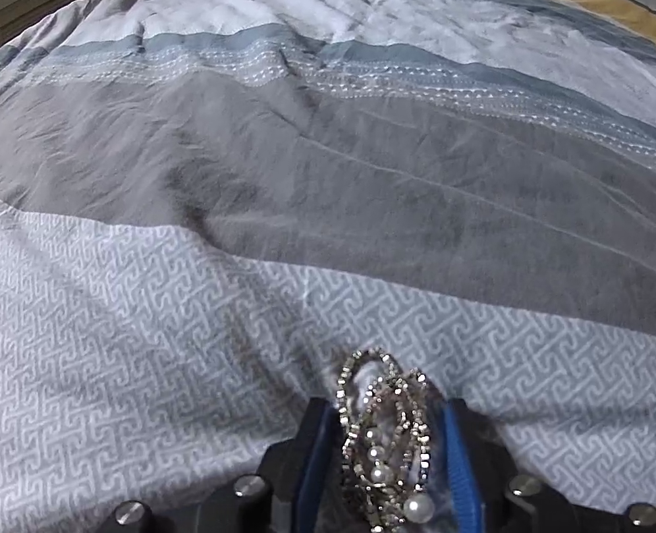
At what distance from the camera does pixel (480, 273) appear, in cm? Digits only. 12.9
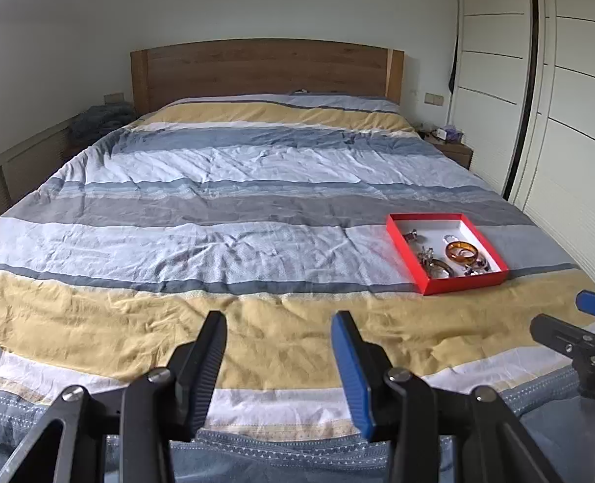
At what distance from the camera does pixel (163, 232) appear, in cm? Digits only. 58.3
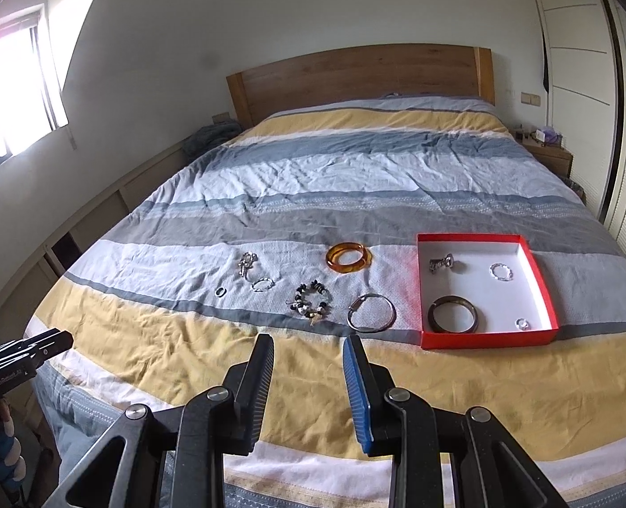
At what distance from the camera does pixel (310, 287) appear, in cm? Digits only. 45.8
